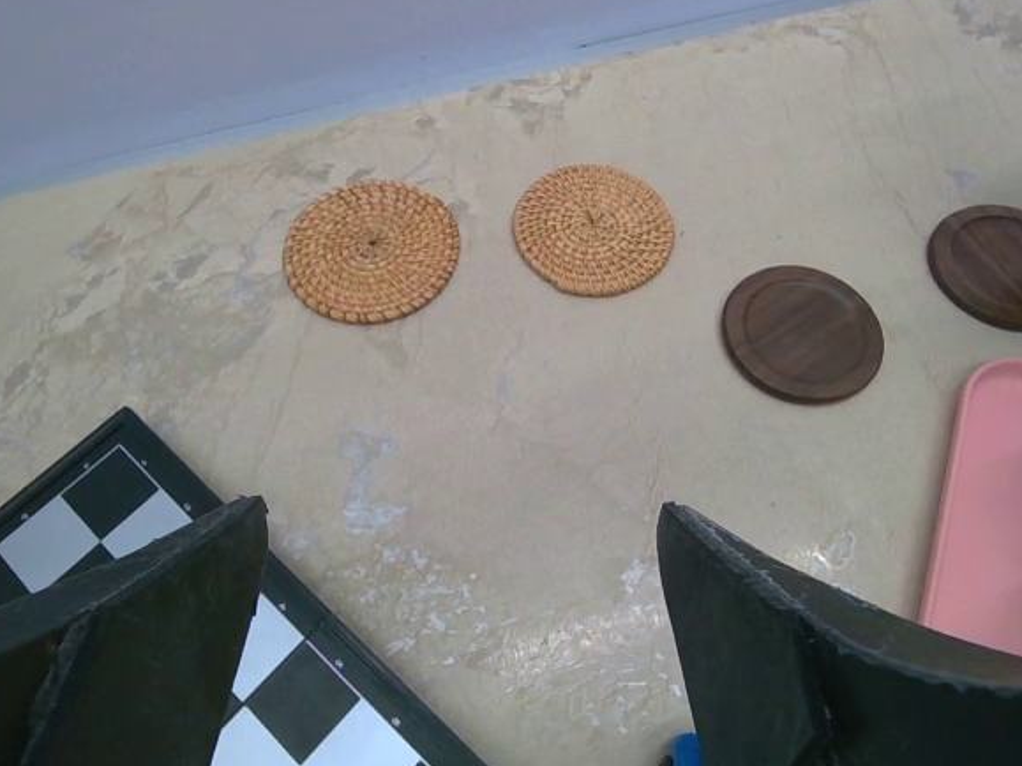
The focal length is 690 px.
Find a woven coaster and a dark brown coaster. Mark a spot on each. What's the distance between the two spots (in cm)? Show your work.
Woven coaster: pixel (371, 251), depth ≈ 41.9 cm
Dark brown coaster: pixel (802, 336), depth ≈ 38.6 cm
Difference in the image plane ≈ 25.4 cm
Depth difference = 41.9 - 38.6 = 3.3 cm
Total distance = √(difference in the image plane² + depth difference²) = √(25.4² + 3.3²) = 25.6 cm
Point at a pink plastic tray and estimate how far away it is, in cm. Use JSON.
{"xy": [987, 595], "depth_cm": 32.6}
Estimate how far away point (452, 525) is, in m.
0.348
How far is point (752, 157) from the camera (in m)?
0.453
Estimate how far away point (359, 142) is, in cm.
46.5
